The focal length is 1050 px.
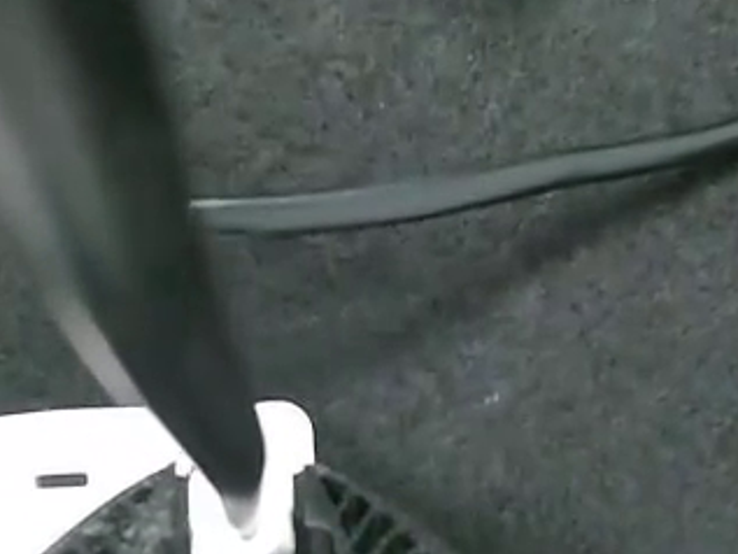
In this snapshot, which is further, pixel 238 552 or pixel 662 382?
pixel 662 382

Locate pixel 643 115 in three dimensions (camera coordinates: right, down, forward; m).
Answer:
(0.039, -0.023, 0.156)

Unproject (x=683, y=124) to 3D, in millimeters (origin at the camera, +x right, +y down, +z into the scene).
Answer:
(45, -22, 156)

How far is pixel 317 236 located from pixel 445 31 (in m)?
0.04

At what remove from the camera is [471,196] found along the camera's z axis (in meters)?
0.15

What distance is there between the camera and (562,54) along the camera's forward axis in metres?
0.16

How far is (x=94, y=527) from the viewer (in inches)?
4.37

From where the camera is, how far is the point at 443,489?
0.471 ft

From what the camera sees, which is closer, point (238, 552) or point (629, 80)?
point (238, 552)

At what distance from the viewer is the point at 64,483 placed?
0.13 meters

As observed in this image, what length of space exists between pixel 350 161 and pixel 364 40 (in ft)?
0.06

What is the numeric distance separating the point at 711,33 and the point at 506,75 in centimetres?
3.1

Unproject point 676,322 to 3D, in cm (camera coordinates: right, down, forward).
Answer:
(4.3, 0.7, 15.1)

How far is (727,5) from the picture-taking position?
0.525ft

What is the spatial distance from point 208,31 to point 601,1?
0.186ft

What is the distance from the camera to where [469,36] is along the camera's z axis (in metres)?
0.15

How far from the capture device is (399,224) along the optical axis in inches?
5.89

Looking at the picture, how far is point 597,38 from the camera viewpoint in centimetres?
15.7

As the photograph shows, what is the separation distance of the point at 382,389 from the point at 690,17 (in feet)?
0.23

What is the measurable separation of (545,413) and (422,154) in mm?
40

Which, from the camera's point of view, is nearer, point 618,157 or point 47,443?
point 47,443
